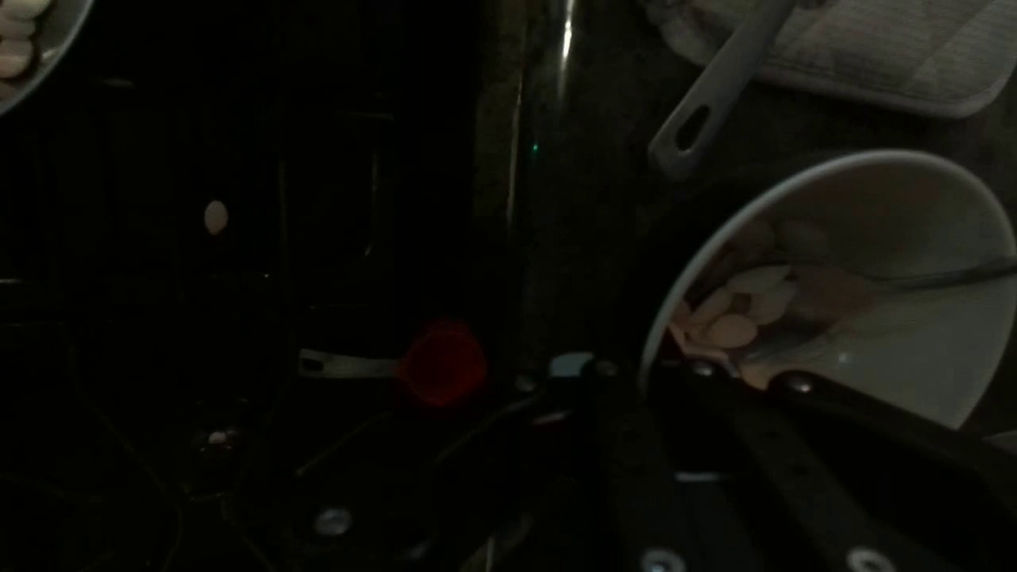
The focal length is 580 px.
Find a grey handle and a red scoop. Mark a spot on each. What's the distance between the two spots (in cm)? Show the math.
Grey handle: pixel (718, 96), depth ≈ 22.7 cm
Red scoop: pixel (444, 367), depth ≈ 38.2 cm
Difference across the image ≈ 17.8 cm
Depth difference = 38.2 - 22.7 = 15.5 cm
Straight-line distance = sqrt(difference across the image^2 + depth difference^2) = sqrt(17.8^2 + 15.5^2) = 23.6 cm
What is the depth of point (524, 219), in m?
0.241
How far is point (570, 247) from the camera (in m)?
0.239
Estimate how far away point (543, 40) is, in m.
0.217
